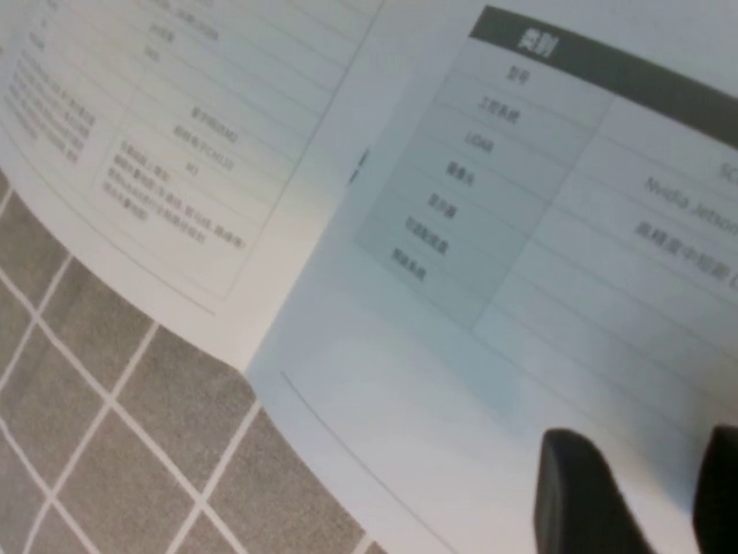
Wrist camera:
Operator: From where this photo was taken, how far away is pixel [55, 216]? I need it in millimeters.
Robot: About 213 mm from the camera.
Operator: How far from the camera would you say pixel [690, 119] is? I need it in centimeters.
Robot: 13.5 cm or so.
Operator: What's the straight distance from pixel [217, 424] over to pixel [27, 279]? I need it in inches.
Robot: It's about 4.1 in.
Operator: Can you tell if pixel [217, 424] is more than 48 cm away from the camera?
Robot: No.
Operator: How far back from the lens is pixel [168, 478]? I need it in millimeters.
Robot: Pixel [168, 478] sits about 208 mm away.
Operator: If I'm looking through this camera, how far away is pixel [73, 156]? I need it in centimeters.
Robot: The camera is 21.0 cm from pixel [73, 156].
